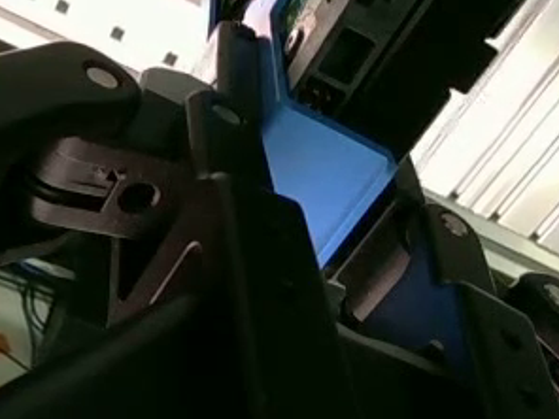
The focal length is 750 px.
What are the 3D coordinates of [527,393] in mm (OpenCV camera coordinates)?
(30, 22, 94)

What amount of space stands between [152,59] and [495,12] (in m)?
0.406

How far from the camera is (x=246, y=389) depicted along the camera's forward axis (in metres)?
0.073

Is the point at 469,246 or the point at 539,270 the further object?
the point at 539,270

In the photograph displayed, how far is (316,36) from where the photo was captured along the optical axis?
13.5cm

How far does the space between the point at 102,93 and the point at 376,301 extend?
0.195 feet

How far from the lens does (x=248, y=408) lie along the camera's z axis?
7.2 cm

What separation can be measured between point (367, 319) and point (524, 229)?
49.7 centimetres

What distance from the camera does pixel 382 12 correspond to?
0.417 ft

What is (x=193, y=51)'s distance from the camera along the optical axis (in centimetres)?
50.3

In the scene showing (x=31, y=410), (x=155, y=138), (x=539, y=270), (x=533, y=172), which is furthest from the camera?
(x=539, y=270)

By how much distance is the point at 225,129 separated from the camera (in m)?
0.114

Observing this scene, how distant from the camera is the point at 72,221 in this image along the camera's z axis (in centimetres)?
10.7

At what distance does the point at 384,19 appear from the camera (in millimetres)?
128

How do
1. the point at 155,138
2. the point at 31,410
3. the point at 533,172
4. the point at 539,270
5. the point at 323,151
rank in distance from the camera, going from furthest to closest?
the point at 539,270, the point at 533,172, the point at 323,151, the point at 155,138, the point at 31,410

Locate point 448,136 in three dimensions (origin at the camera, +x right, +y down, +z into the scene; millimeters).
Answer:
(122, -54, 547)

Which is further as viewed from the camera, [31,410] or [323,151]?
[323,151]

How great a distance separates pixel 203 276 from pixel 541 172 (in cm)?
51.9

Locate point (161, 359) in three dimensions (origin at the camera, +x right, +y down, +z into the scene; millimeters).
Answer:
(-12, 16, 79)

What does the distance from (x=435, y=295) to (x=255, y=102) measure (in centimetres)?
4.7

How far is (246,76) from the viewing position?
14.2 cm

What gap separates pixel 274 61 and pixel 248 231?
2.39 inches

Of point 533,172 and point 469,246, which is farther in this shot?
point 533,172
